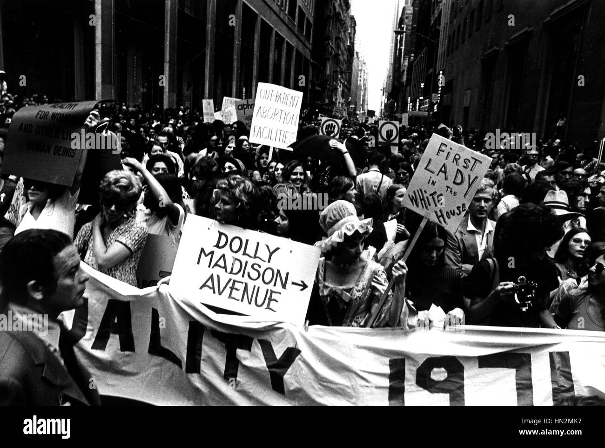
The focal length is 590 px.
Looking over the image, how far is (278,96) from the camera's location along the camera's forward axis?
8.31 m

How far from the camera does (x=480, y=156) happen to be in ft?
13.1

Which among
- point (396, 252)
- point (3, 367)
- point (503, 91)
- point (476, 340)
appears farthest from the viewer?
point (503, 91)

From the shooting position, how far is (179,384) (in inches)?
141

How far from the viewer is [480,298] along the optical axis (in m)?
3.64

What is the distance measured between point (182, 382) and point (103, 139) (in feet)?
6.42

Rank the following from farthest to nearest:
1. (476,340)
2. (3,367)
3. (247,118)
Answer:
(247,118) → (476,340) → (3,367)

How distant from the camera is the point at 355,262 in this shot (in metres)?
3.60

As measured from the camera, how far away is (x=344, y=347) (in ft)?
11.5

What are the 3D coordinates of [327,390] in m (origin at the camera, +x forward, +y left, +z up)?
(3.55, -0.15, -1.01)

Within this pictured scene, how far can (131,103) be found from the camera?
22.0 m

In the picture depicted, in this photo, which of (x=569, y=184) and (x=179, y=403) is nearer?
(x=179, y=403)

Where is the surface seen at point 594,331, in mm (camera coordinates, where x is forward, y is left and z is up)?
(3508, -1750, -642)

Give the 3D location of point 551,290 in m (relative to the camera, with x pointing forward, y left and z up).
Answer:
(3.66, -1.55, -0.41)

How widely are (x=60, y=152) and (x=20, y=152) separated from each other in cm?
33

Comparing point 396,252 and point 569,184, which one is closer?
point 396,252

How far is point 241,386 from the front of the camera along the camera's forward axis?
3553 millimetres

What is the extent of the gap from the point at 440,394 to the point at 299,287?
1052 mm

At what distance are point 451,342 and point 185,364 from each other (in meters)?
1.60

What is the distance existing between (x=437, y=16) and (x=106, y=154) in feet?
162

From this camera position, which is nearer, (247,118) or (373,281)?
(373,281)

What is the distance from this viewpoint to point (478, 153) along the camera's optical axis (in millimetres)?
4000

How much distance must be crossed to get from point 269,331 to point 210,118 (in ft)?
37.8
